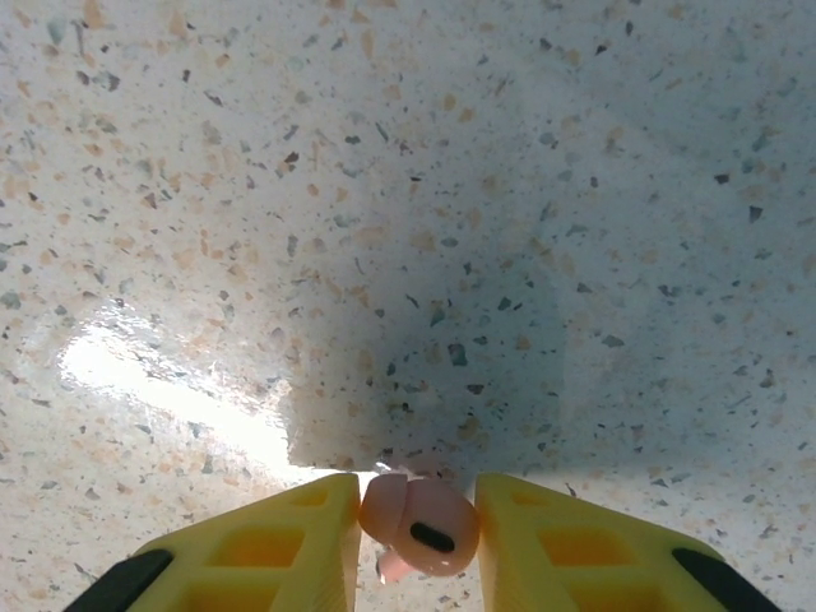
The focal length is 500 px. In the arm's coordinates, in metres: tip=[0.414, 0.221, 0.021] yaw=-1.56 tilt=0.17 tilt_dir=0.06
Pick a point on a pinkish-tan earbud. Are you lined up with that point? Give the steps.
Pinkish-tan earbud: at (426, 523)
Spot straight below the gripper: (417, 496)
Offset right in the picture ~ 0.001 m
Offset up in the picture ~ 0.002 m
Picture right, in the arm's axes = (cos(yaw), sin(yaw)) = (cos(-1.56), sin(-1.56)) = (0.011, -1.000)
Picture up, in the arm's axes = (-sin(yaw), cos(yaw)) = (1.000, 0.011)
Move = offset right * picture right + offset up * picture up = 0.001 * (0.011, -1.000) + 0.002 * (1.000, 0.011) = (0.002, -0.001) m
Target = tip + move = (0.414, 0.221) + (0.002, -0.001) = (0.416, 0.220) m
Length of the move = sqrt(0.002**2 + (-0.001)**2) = 0.002 m
Lined up (within 0.02 m)? 0.002 < 0.02, so yes
